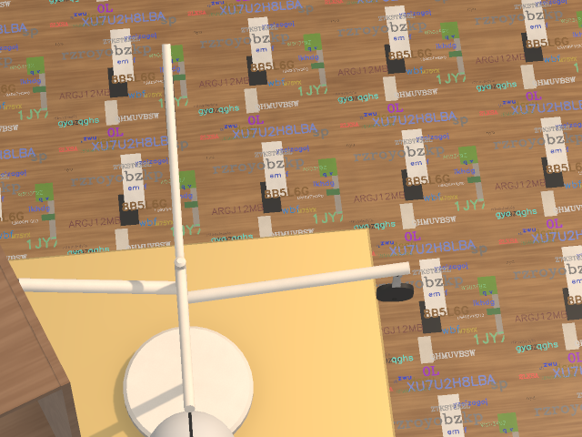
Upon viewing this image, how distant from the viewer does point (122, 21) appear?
302.5 cm

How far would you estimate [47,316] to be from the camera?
6.429 ft

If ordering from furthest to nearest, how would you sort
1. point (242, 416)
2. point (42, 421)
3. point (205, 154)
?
point (205, 154)
point (242, 416)
point (42, 421)

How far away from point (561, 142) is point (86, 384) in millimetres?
1171

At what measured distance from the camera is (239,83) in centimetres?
299.3

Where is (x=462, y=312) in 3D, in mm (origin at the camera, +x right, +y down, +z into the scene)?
(208, 114, 2874)

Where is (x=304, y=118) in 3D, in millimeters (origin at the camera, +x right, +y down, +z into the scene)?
(17, -125, 2975)

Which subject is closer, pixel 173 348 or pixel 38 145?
pixel 173 348

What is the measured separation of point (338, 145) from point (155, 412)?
1.090m

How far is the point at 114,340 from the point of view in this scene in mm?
1952

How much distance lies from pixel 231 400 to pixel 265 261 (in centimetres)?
13.1

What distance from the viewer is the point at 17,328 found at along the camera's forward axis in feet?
4.832

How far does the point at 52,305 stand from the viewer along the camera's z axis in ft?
6.442

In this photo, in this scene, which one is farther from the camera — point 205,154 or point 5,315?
point 205,154

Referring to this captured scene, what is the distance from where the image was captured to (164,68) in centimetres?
168.5

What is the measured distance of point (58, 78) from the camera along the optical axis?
2.991m

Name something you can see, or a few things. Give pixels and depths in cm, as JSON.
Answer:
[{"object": "key", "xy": [395, 290], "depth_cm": 176.6}]

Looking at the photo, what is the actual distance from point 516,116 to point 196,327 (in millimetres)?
1119
